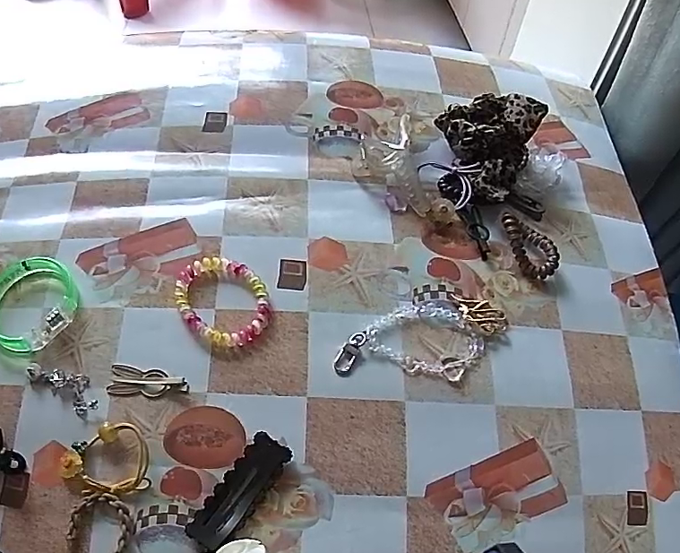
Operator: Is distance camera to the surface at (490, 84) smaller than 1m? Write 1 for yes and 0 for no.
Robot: 1
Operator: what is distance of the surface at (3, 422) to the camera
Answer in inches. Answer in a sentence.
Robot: In camera coordinates, the surface at (3, 422) has a depth of 12.6in.
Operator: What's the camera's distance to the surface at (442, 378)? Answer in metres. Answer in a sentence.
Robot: The range from the camera to the surface at (442, 378) is 0.375m.
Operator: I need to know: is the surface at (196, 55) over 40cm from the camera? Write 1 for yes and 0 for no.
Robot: 1
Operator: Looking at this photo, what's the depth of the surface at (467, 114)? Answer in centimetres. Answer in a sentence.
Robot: The surface at (467, 114) appears at a camera distance of 47.6cm.
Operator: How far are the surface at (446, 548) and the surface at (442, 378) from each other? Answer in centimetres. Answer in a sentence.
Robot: The surface at (446, 548) and the surface at (442, 378) are 11.5cm apart.
